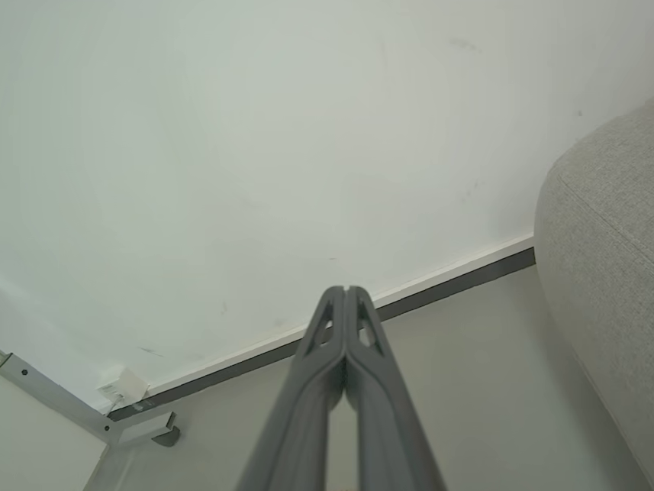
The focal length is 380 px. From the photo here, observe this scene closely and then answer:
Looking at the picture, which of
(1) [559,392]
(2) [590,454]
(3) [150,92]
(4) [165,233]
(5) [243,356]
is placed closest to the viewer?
(2) [590,454]

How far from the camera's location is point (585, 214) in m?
0.31

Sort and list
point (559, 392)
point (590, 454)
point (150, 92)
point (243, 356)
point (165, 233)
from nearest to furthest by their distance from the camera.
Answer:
point (590, 454) < point (559, 392) < point (150, 92) < point (165, 233) < point (243, 356)

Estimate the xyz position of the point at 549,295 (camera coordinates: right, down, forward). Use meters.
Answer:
(0.273, 0.060, 0.436)

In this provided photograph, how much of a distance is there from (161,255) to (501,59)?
696 mm

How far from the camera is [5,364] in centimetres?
75.0

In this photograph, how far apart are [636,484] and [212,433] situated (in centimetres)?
79.4

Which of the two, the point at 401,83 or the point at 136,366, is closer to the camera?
the point at 401,83

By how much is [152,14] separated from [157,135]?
174 mm

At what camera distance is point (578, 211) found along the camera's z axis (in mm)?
316

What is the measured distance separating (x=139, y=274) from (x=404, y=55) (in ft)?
2.16

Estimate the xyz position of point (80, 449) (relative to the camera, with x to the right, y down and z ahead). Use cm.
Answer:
(-55.1, 45.4, 81.1)

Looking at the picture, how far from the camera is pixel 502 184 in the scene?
636mm

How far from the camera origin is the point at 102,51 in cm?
58.4

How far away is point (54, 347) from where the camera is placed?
37.42 inches

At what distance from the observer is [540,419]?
0.49 meters

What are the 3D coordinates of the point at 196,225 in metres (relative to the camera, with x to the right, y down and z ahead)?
(-0.249, -0.036, 0.729)

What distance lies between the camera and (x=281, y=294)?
0.80m

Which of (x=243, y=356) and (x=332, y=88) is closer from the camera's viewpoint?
(x=332, y=88)

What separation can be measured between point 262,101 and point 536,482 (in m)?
0.66

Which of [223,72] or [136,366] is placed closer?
[223,72]

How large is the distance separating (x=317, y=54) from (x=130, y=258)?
0.54m

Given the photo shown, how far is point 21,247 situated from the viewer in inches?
31.20
